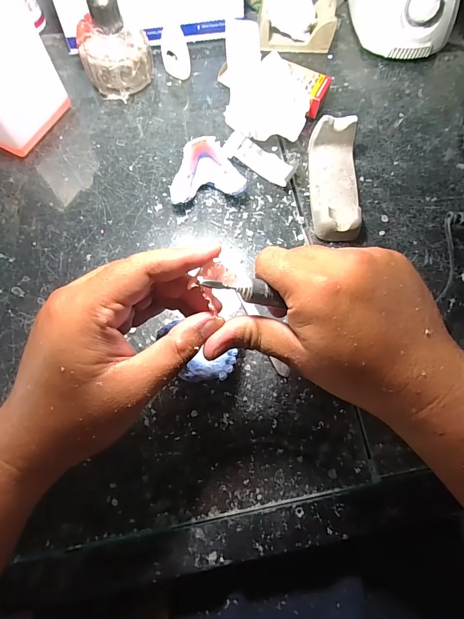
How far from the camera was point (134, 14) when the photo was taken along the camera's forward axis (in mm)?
374

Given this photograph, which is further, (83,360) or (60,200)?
(60,200)

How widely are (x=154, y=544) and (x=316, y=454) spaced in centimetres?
14.5

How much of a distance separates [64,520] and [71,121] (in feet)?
1.314

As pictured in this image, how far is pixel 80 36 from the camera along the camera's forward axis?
363 millimetres

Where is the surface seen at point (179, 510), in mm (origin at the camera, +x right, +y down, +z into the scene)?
(-42, 158, 274)

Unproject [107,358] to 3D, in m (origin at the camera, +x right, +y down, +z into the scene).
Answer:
(-0.069, 0.027, 0.194)

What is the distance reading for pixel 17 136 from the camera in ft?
1.148

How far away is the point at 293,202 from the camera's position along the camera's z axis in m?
0.365

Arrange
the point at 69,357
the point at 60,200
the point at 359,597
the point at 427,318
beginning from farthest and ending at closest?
1. the point at 60,200
2. the point at 359,597
3. the point at 427,318
4. the point at 69,357

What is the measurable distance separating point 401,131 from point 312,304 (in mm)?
320

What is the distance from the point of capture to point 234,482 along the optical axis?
0.922 feet

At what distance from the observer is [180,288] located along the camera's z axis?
22.7 cm

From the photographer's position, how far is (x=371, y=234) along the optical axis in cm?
35.7

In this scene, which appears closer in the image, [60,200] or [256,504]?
[256,504]

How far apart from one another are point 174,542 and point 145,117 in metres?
0.424

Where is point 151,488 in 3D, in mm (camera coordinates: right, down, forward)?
(-64, 143, 278)

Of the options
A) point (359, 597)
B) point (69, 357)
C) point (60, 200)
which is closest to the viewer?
point (69, 357)

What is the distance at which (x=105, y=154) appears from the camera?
1.245 ft

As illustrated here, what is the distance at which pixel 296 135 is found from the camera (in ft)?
1.233

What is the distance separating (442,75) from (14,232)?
523mm

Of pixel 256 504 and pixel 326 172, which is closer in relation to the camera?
pixel 256 504

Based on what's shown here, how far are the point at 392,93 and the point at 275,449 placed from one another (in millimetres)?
422
